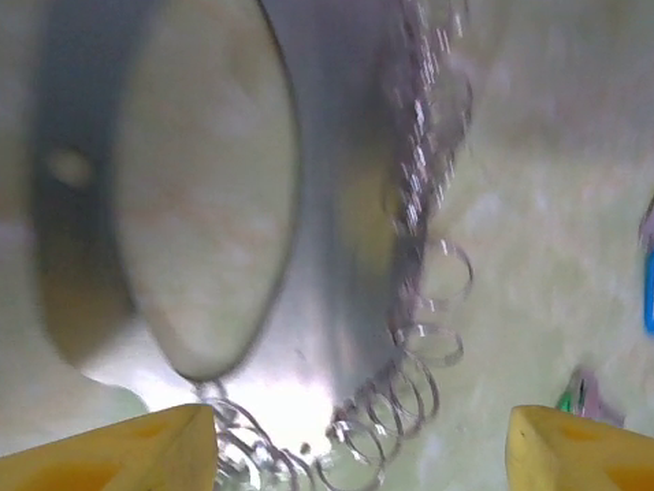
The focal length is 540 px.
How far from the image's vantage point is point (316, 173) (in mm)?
168

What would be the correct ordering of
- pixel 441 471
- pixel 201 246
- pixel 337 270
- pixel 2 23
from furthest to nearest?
pixel 441 471 → pixel 337 270 → pixel 201 246 → pixel 2 23

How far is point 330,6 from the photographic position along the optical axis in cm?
16.6

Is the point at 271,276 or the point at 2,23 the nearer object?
the point at 2,23

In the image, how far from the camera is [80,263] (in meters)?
0.136

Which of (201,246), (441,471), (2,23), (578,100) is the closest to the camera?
(2,23)

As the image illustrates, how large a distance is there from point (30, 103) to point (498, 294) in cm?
17.1

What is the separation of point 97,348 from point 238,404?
43 millimetres

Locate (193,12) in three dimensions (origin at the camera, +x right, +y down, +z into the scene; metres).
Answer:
(-0.036, -0.063, 0.145)

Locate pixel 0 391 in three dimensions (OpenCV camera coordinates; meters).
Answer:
(-0.076, 0.034, 0.129)

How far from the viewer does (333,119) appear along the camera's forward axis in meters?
0.169

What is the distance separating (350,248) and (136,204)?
0.068m

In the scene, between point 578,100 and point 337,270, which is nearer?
point 337,270

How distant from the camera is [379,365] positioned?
0.606ft

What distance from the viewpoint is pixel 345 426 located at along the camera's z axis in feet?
0.588

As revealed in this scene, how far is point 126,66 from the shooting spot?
0.452ft

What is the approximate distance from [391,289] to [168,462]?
0.394 ft

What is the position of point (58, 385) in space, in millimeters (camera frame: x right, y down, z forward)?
(-66, 34, 135)

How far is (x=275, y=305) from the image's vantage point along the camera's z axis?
164mm

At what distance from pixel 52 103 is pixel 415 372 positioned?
0.141 meters

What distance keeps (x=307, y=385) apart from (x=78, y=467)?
0.102 metres

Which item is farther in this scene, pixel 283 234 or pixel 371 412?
pixel 371 412

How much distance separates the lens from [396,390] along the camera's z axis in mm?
189
